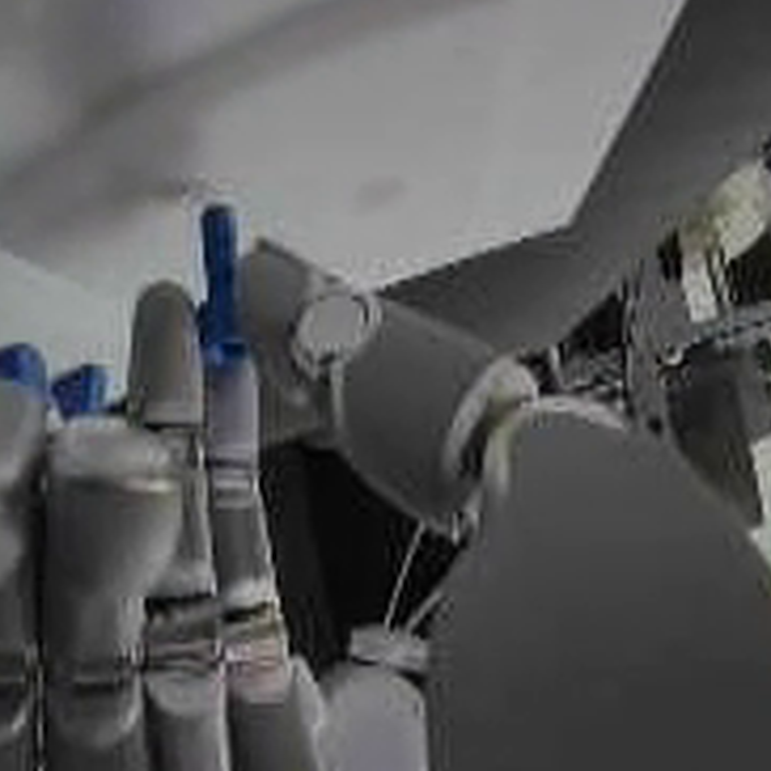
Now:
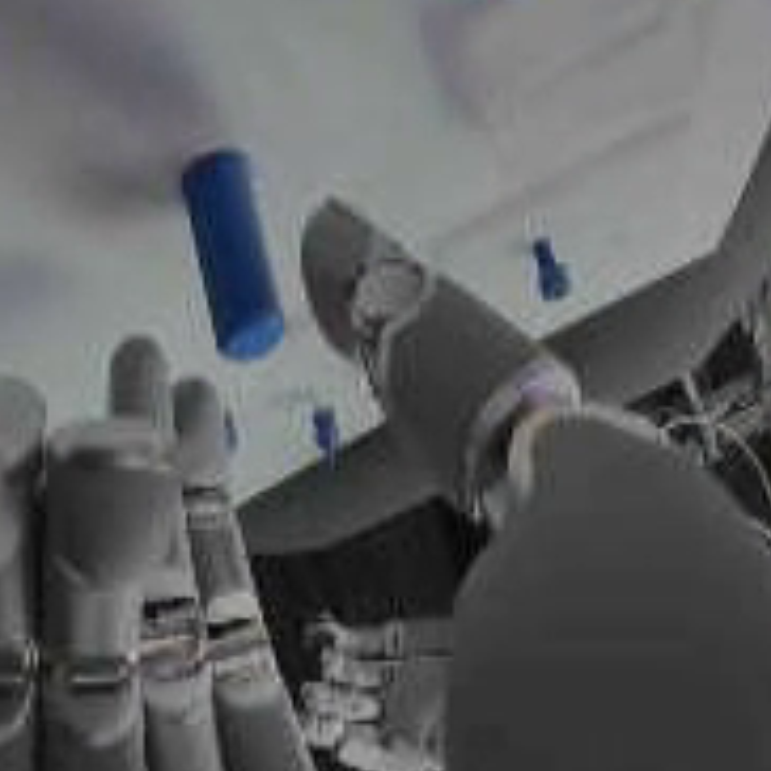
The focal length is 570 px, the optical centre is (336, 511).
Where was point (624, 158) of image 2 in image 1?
[342, 36]
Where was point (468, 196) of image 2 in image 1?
out of view
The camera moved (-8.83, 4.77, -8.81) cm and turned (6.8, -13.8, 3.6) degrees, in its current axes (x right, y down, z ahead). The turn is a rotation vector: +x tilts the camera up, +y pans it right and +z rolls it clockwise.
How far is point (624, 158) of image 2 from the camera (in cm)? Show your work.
In image 1: (342, 36)
Lens distortion: too large to triangulate
Estimated depth ≈ 18.1 cm
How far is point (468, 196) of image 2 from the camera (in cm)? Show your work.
In image 1: out of view, so can't triangulate
Estimated depth ≈ 18.8 cm
